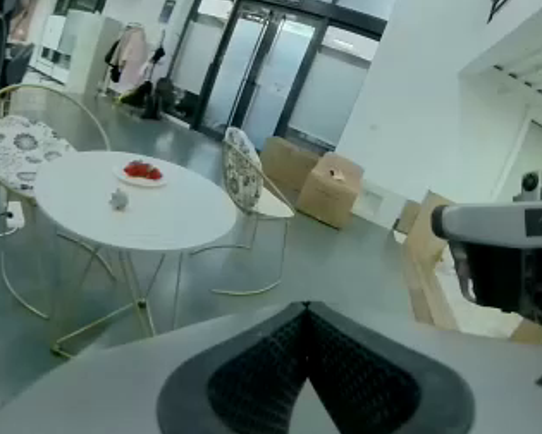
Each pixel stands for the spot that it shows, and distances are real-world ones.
As the crow flies, the point at [374, 243] to the point at [517, 47] is 2.5 m.
The point at [188, 99] sits 4.4 m from the camera.
From the viewpoint of this photo, the point at [215, 116] is 4.3 m away.
Measured from the camera, the closer of the point at [374, 243] and the point at [517, 47] is the point at [517, 47].
